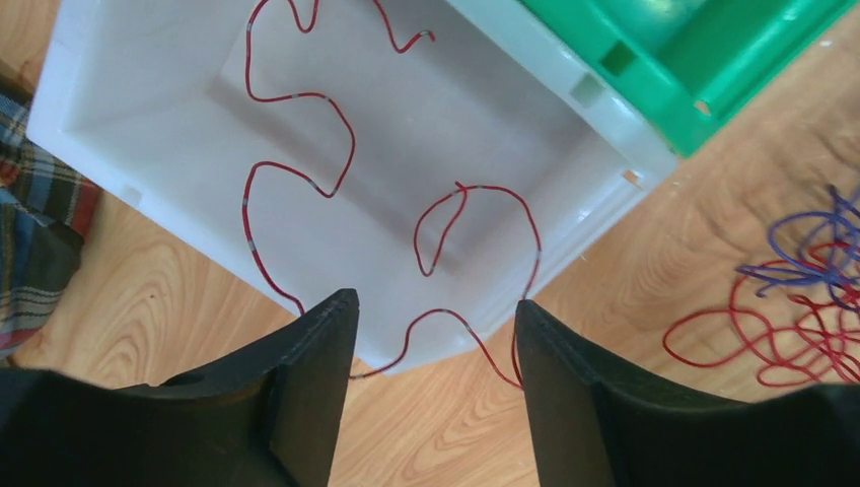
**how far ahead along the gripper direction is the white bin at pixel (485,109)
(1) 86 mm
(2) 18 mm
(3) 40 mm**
1

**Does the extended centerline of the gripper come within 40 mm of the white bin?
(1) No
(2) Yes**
2

